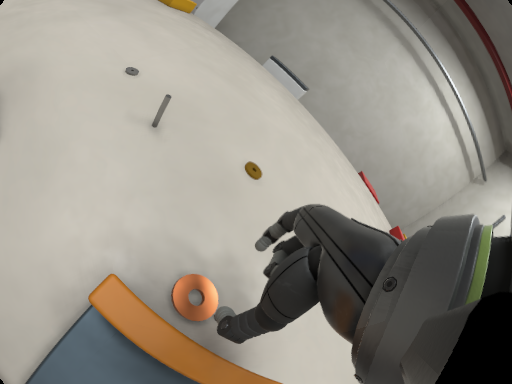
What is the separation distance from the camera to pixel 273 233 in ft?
0.52

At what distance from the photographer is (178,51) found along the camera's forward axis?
400mm

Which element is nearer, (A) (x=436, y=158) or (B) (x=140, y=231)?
(B) (x=140, y=231)

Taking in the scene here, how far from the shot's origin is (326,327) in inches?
9.06

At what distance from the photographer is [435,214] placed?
2.55m

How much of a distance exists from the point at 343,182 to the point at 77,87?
843 millimetres

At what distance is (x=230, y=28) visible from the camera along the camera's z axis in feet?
8.40

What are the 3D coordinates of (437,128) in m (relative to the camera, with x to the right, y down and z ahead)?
(3.096, -1.083, 2.071)

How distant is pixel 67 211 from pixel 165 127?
0.560 ft

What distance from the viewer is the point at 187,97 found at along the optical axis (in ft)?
1.01

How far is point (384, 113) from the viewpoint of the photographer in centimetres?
241.7

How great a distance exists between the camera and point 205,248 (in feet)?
0.61

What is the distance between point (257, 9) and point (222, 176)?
12.191 feet

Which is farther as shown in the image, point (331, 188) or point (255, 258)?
point (331, 188)

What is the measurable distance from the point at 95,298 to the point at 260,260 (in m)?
0.19

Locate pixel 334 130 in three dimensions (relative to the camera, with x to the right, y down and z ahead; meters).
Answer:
(1.312, -1.028, 2.894)

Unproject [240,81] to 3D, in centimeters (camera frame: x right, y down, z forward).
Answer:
(-5.2, -36.9, 56.2)

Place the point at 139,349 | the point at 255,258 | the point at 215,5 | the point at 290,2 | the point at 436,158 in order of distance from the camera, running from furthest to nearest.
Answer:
the point at 436,158 > the point at 290,2 > the point at 215,5 > the point at 255,258 > the point at 139,349

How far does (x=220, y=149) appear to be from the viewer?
291mm

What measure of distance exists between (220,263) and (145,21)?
30.60 inches

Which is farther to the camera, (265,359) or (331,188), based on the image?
(331,188)

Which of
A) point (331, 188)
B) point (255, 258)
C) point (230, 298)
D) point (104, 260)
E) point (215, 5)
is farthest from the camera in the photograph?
point (215, 5)

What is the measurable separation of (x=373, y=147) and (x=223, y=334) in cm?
344.1
